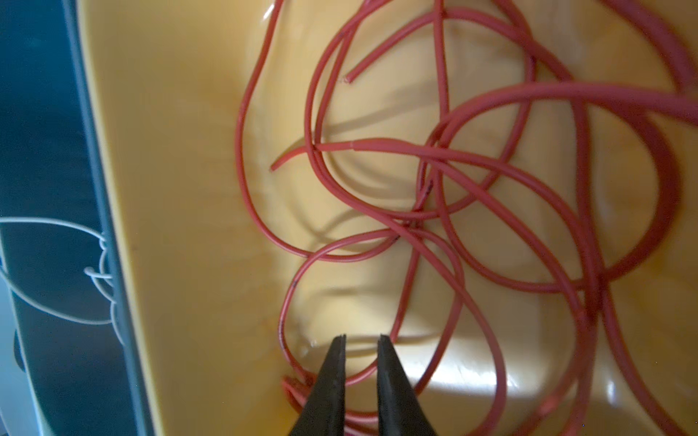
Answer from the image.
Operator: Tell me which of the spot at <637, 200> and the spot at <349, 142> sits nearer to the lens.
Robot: The spot at <637, 200>.
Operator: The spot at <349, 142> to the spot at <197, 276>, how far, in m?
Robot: About 0.08 m.
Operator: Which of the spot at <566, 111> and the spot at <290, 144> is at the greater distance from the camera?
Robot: The spot at <290, 144>.
